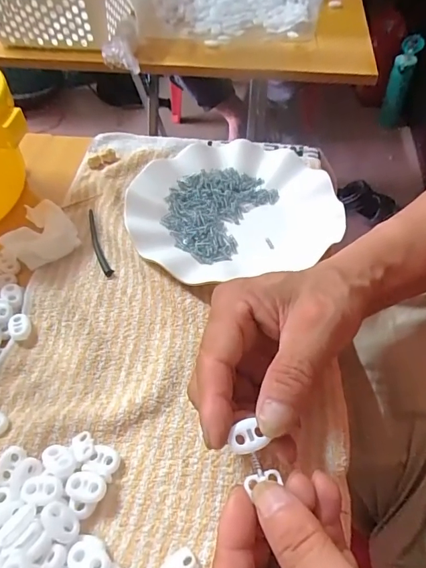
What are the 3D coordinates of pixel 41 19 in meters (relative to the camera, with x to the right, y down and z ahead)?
(-0.241, -0.372, 0.614)

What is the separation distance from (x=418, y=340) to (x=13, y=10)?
0.667 meters

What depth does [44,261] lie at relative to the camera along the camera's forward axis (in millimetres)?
360

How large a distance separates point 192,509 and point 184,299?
5.62 inches

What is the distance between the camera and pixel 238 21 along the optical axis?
699 millimetres

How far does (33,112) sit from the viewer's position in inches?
56.96

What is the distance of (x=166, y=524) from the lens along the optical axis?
24.1 centimetres

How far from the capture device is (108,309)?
33.7cm

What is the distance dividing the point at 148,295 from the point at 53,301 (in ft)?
0.233

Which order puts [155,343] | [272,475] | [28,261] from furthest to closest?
1. [28,261]
2. [155,343]
3. [272,475]

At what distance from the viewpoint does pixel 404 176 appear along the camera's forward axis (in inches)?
53.42

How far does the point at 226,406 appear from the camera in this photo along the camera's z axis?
0.212 meters

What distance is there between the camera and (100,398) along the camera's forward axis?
28.9 centimetres

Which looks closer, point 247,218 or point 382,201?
point 247,218

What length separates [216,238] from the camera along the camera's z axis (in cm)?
37.3

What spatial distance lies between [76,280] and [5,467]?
0.150 metres

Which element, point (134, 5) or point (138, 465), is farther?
point (134, 5)

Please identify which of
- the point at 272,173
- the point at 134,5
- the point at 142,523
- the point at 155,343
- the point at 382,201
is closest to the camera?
the point at 142,523

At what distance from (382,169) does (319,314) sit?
1.282 m

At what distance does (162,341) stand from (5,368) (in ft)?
0.356

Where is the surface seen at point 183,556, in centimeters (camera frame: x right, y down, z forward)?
(-1.6, 14.3, 22.9)

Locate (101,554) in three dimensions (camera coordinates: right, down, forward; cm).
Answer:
(-5.7, 13.9, 22.4)

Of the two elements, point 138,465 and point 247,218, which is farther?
point 247,218
